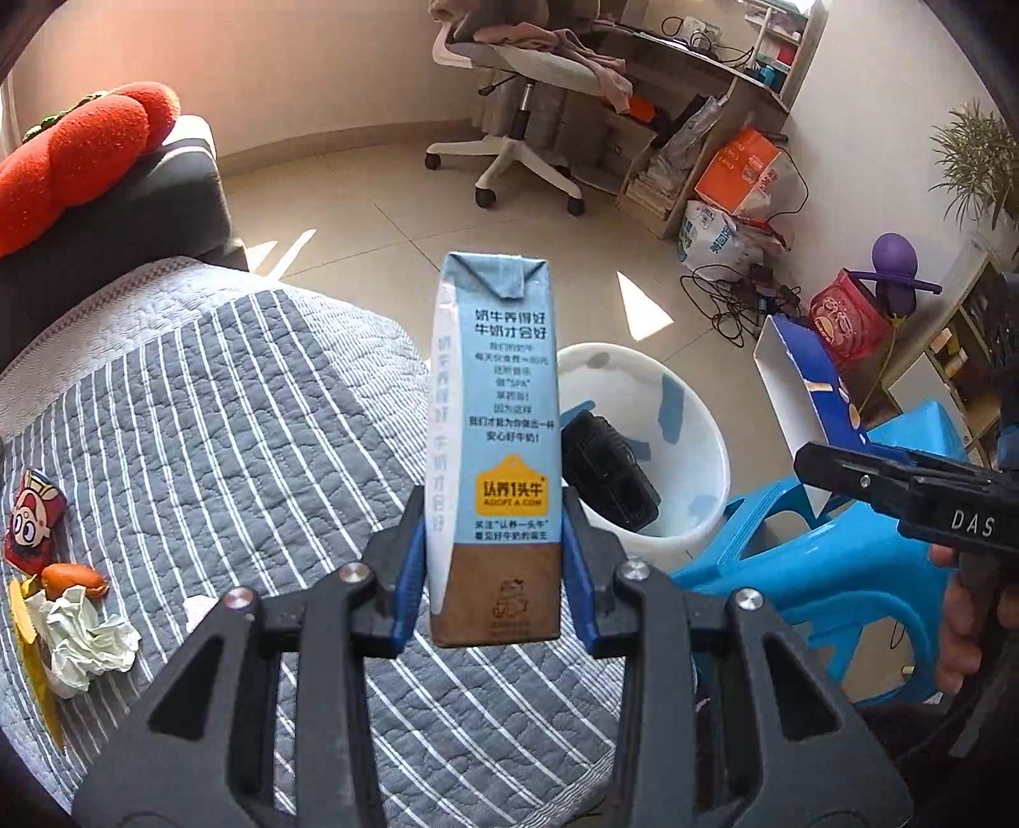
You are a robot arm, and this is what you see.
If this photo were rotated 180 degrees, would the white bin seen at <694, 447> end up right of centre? no
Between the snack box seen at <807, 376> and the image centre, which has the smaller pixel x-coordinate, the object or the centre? the centre
